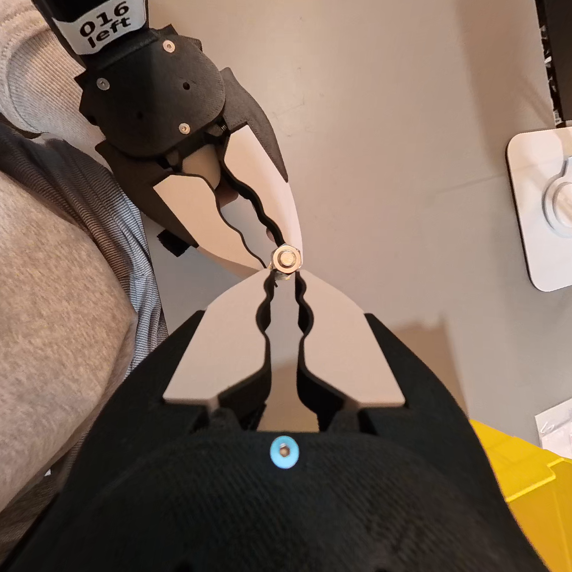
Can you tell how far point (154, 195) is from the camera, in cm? 13.8 cm
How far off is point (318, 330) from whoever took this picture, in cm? 8.8 cm
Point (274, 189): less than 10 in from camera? yes
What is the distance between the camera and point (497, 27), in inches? 13.2 in
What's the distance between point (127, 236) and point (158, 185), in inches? 8.5 in
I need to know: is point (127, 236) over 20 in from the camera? no
